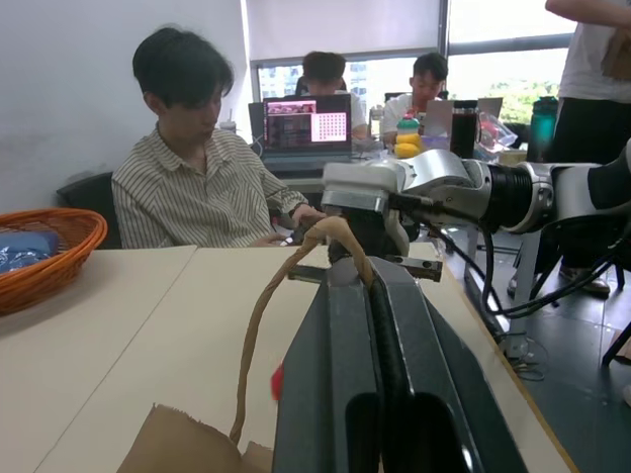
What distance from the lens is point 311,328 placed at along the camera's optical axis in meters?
0.07

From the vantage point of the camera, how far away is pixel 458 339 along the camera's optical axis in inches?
2.68

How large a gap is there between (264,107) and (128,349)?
108.5 cm

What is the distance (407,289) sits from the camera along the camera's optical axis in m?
0.08

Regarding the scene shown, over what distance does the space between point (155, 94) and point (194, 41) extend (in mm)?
143

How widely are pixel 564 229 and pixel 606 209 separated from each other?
3.5cm

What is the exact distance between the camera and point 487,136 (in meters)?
1.34

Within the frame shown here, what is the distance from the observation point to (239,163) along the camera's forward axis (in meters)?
1.03

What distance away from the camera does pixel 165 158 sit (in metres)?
0.91

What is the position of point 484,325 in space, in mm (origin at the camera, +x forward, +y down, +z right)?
(464, 105, 198)

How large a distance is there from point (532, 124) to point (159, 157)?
1017 millimetres

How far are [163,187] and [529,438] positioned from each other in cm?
82.1

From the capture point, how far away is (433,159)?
359mm

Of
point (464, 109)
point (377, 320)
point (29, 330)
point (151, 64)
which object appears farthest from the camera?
point (464, 109)

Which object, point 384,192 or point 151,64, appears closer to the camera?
point 384,192

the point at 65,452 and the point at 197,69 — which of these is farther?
the point at 197,69

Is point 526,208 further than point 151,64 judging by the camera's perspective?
No

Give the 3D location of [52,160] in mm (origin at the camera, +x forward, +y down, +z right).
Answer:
(900, -174, -600)

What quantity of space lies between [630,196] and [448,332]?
341 mm

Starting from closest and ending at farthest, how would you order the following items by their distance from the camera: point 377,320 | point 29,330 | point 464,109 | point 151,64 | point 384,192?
point 377,320, point 384,192, point 29,330, point 151,64, point 464,109

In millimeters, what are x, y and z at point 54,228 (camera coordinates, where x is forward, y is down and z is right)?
(655, -13, -434)

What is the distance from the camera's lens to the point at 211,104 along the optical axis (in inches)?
35.35

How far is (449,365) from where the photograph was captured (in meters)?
0.06
